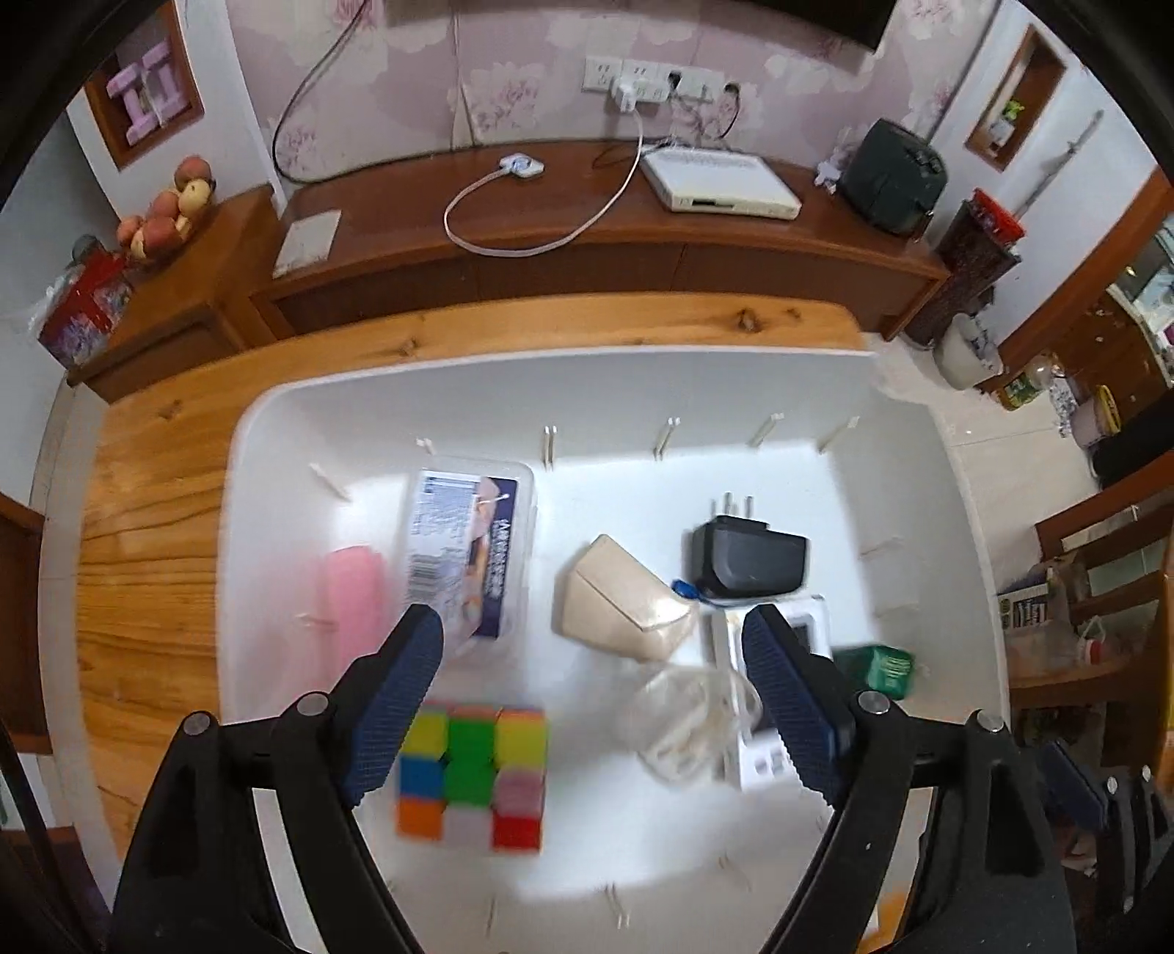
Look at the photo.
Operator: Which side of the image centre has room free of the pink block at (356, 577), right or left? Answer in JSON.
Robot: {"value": "right"}
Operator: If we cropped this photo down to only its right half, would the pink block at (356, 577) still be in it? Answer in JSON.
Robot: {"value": "no"}
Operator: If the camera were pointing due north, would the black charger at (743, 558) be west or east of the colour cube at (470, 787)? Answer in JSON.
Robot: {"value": "east"}
